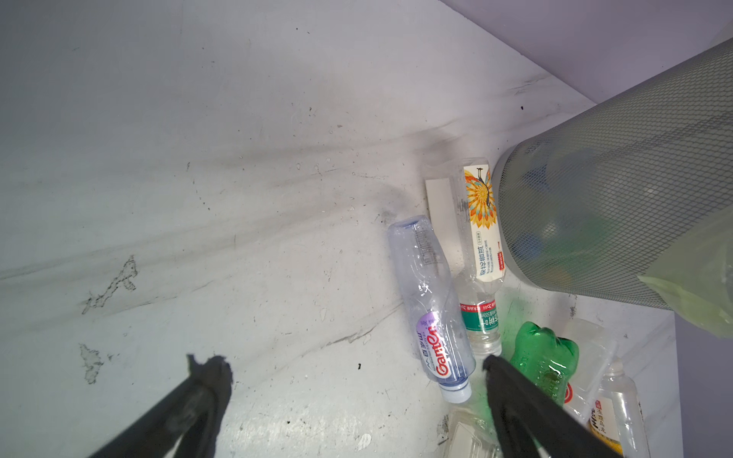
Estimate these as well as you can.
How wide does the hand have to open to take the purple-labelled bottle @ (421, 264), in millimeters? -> 51mm
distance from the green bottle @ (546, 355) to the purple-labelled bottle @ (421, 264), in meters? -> 0.182m
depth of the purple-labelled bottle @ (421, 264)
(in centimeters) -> 25.6cm
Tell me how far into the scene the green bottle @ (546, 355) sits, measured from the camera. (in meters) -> 0.289m
